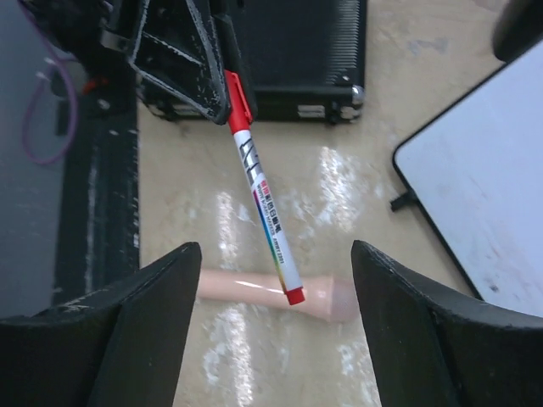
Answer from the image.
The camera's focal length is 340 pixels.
farther of the spot at pixel <466, 379> and the spot at pixel <445, 124>: The spot at pixel <445, 124>
3D distance between the spot at pixel <294, 105> and the spot at pixel <225, 301>: 25.3 cm
camera depth of the spot at pixel <487, 108>: 33.1 cm
the spot at pixel <77, 123> distance from viewpoint: 50.0 cm
